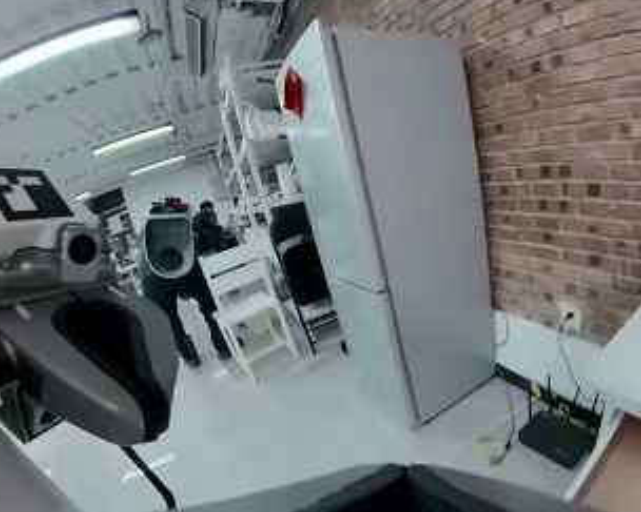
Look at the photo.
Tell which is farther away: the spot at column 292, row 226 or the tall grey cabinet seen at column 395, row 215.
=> the spot at column 292, row 226
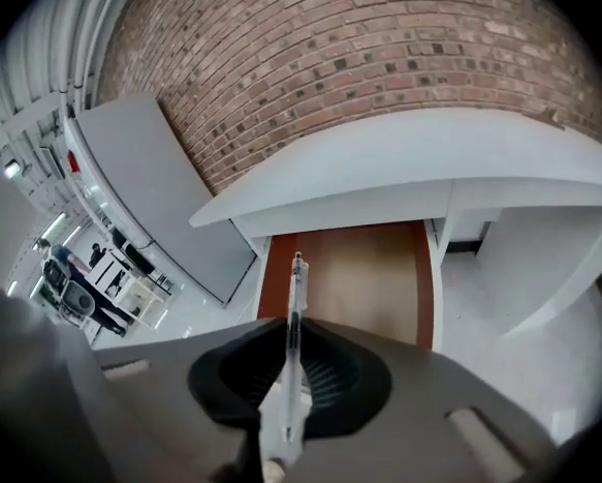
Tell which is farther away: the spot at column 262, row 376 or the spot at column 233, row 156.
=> the spot at column 233, row 156
